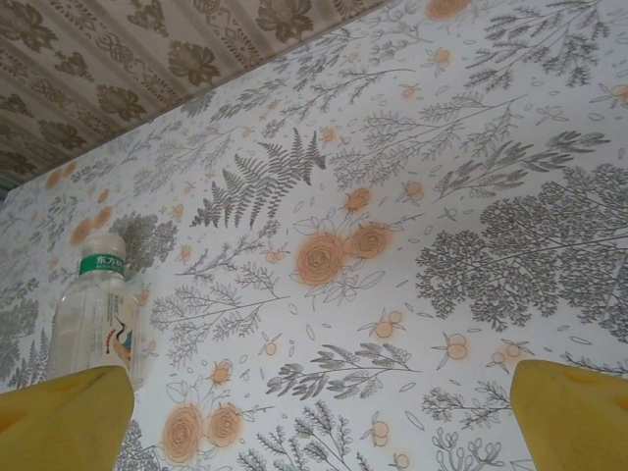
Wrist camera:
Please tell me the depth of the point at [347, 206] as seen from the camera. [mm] About 310 millimetres from the camera.
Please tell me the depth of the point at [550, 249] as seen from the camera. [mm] About 226 millimetres from the camera.
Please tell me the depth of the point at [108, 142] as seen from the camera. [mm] About 568 millimetres from the camera.
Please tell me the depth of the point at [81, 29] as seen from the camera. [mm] About 455 millimetres from the camera.
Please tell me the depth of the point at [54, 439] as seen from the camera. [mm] About 68 millimetres from the camera.
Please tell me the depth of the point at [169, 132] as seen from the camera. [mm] About 494 millimetres from the camera.
